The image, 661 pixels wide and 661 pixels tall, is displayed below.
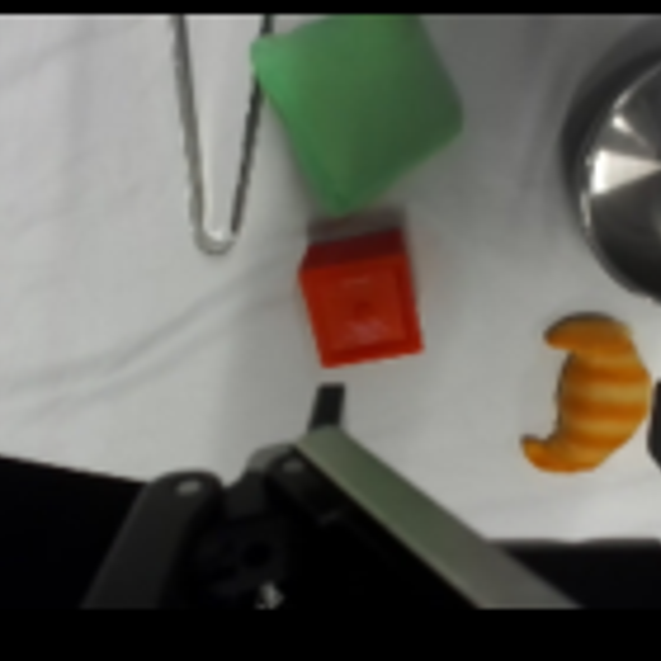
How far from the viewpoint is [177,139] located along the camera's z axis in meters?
0.32

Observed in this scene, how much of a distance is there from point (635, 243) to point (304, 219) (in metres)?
0.19

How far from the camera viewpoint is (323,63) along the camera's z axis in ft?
0.82

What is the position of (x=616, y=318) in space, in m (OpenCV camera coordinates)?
(0.176, -0.007, 0.337)

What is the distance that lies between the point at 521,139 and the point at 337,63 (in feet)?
0.37

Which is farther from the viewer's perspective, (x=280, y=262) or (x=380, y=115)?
(x=280, y=262)

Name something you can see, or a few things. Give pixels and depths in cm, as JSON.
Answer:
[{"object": "croissant toy", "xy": [592, 394], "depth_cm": 33.4}]

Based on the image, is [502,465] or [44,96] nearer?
[44,96]

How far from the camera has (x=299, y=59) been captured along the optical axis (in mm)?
245

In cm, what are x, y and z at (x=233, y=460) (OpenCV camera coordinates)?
(-6.5, 8.8, 39.8)

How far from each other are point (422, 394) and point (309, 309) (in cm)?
11.3

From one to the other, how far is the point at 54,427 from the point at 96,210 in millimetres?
153

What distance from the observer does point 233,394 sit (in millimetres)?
377

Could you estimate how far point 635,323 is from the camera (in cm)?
33.8

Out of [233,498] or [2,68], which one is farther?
[2,68]

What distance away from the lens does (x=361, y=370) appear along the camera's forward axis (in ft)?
1.20

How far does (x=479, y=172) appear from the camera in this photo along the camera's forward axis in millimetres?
311

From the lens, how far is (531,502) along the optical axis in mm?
394
